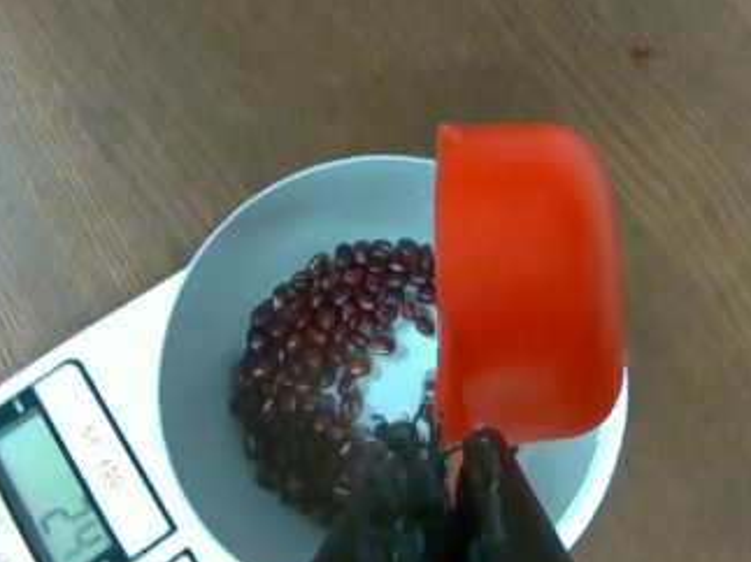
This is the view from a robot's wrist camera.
How wide is the red plastic scoop near 533,354 from the gripper's point of view?
Options: 29 mm | 46 mm
29 mm
Camera-to-white bowl near 352,200 range?
Options: 107 mm | 233 mm
233 mm
Depth reading at the red plastic scoop near 533,354?
Options: 110 mm | 60 mm
110 mm
Tell me the distance from the camera to the scale near 68,523.
Options: 996 mm | 238 mm | 117 mm | 487 mm
238 mm
